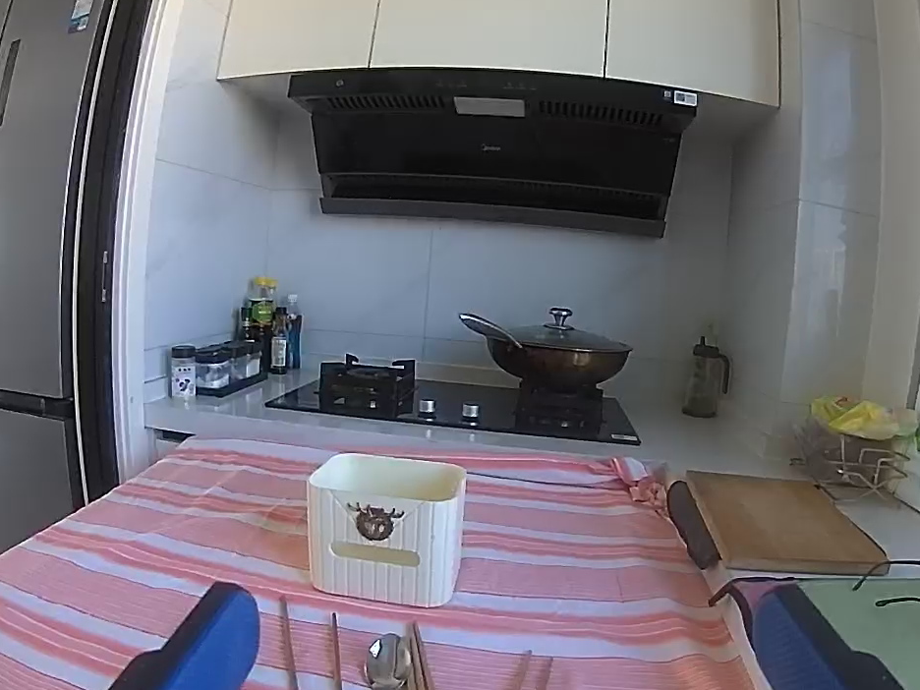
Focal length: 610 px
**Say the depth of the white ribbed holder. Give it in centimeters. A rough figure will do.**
60 centimetres.

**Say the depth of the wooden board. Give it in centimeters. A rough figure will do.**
70 centimetres.

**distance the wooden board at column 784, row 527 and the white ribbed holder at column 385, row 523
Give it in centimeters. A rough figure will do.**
49 centimetres.

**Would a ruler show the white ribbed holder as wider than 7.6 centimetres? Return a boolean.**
True

